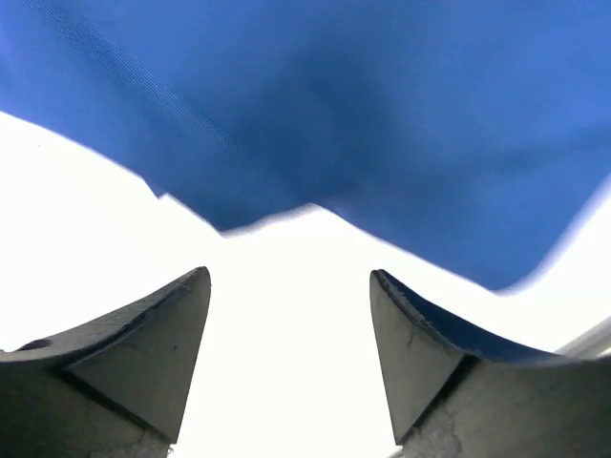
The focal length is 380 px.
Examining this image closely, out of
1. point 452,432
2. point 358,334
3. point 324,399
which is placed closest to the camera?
point 452,432

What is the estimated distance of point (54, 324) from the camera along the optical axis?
271 mm

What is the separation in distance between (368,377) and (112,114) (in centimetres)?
26.1

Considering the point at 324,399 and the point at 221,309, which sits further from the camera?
the point at 324,399

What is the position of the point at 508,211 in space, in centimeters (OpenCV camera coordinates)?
(9.5, -1.0, 17.2)

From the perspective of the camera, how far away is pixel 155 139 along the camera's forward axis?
0.15 meters

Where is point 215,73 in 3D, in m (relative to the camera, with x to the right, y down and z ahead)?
(-0.033, -0.060, 0.140)

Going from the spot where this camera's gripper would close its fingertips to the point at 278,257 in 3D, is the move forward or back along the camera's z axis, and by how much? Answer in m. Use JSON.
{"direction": "forward", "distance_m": 0.102}

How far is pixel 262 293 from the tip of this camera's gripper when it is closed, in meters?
0.12

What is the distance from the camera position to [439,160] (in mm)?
160

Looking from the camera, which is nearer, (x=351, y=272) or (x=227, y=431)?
(x=351, y=272)

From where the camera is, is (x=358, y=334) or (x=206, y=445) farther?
(x=206, y=445)

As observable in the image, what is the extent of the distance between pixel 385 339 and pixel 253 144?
9.2cm

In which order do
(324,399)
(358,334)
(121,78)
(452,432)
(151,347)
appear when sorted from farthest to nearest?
(324,399), (358,334), (121,78), (151,347), (452,432)

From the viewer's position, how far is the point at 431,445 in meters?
0.08

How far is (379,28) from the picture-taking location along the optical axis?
13.5 centimetres

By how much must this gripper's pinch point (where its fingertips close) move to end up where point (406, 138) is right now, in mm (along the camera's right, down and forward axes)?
(48, -56, 6)

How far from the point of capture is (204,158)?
158mm

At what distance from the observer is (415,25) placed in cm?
13.5

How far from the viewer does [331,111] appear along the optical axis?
0.15 metres

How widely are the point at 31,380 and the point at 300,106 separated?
12.4cm

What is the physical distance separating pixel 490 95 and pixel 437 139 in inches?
1.00

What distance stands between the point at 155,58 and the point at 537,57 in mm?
144

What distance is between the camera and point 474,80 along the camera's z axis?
0.475 feet

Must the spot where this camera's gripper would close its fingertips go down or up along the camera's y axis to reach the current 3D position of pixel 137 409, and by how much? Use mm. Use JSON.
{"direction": "down", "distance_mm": 24}

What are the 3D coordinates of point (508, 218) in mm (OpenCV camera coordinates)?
(95, -7, 174)

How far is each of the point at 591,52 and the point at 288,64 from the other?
0.376ft
